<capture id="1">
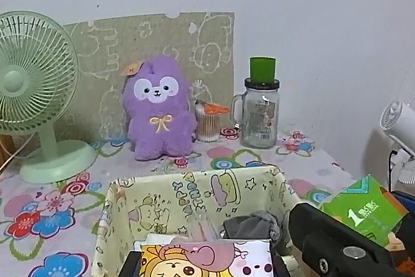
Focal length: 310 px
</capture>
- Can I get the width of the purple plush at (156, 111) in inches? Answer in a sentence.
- The estimated width of the purple plush at (156, 111) is 5.1 inches.
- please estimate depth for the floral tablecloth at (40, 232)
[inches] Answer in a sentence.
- The floral tablecloth at (40, 232) lies at roughly 15.9 inches from the camera.
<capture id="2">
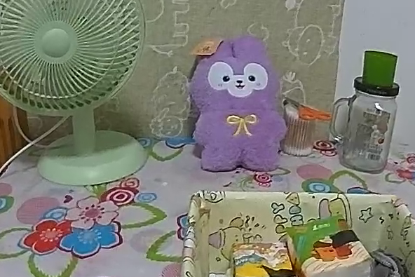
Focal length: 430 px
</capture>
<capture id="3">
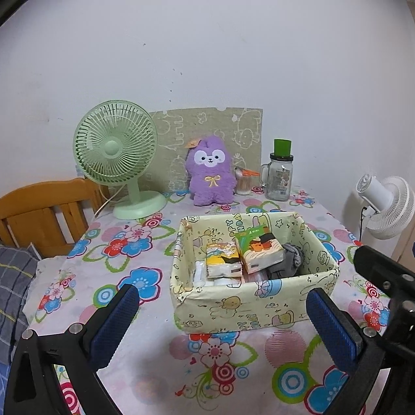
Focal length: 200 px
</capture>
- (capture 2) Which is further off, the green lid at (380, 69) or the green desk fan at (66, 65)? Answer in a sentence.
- Comparing the green lid at (380, 69) with the green desk fan at (66, 65), the object at greater depth is the green lid.
